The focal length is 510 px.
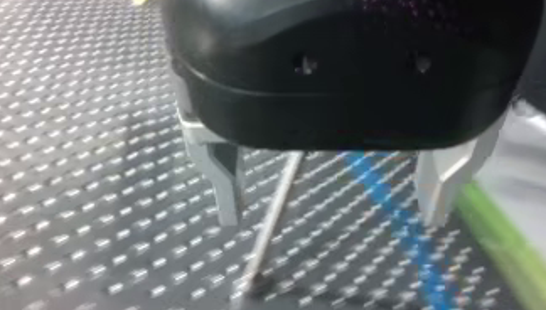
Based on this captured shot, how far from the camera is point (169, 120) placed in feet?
1.33

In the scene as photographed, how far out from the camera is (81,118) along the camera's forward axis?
37.1 cm

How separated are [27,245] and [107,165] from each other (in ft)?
0.28

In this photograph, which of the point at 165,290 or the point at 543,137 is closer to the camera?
the point at 165,290

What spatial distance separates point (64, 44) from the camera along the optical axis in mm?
470

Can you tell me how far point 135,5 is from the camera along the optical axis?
62.0cm

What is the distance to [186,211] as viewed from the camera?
0.31 metres

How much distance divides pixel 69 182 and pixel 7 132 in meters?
0.06

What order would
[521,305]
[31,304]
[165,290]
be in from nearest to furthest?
[31,304], [165,290], [521,305]

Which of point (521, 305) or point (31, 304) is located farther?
point (521, 305)

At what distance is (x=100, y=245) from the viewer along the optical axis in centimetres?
27.1

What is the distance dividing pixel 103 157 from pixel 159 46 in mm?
225

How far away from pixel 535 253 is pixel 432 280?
0.414ft

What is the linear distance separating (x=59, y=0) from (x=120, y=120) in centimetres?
24.7

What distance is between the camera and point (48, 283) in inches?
9.44

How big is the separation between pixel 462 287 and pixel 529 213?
0.17 metres

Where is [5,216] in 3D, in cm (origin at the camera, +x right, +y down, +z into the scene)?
(-13.7, 3.2, 26.8)

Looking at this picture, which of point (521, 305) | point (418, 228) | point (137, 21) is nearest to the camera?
point (521, 305)

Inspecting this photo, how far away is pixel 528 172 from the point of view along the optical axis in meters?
0.55

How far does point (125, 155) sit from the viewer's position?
0.35 m

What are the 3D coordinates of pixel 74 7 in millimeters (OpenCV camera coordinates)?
(-205, -152, 554)

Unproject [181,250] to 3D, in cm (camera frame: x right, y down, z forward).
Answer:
(-5.1, 5.3, 28.4)

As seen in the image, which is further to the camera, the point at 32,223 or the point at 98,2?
the point at 98,2
